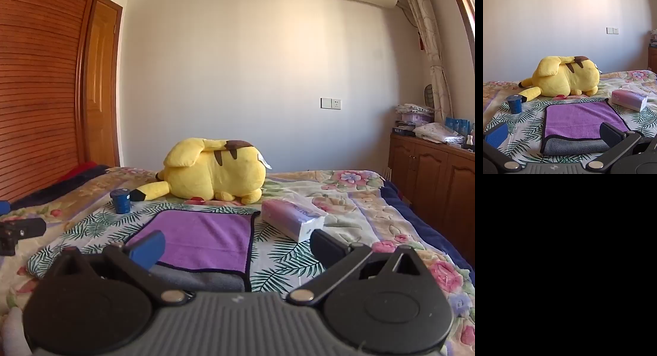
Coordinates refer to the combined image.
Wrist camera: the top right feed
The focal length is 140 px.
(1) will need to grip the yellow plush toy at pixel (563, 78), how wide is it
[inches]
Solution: 8.1 inches
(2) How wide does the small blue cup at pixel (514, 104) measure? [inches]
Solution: 2.2 inches
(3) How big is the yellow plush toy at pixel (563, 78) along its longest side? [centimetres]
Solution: 37.0 centimetres
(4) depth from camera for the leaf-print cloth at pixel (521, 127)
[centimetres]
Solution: 46.6 centimetres
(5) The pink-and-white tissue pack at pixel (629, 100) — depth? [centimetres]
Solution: 53.0 centimetres
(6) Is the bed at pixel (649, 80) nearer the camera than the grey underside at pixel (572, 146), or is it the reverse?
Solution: the grey underside
